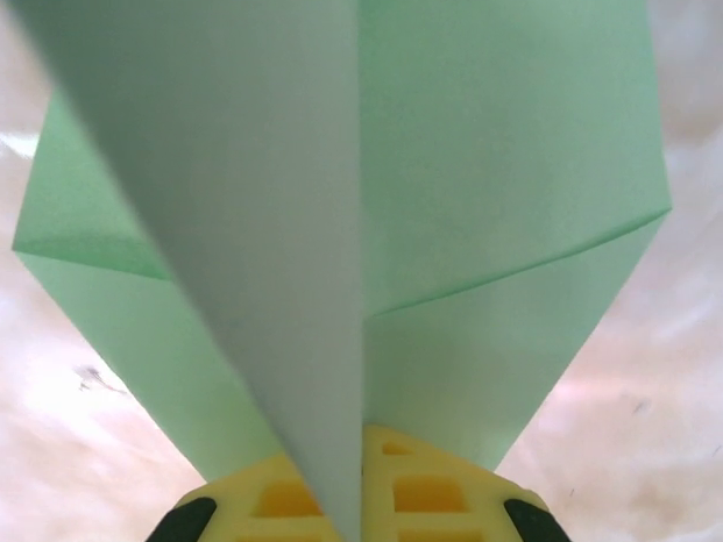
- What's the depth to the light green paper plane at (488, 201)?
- 109 millimeters
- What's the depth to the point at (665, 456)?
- 139 millimeters
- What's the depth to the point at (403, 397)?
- 109 millimeters
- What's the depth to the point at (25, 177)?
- 102 millimeters
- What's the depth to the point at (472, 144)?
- 106 millimeters
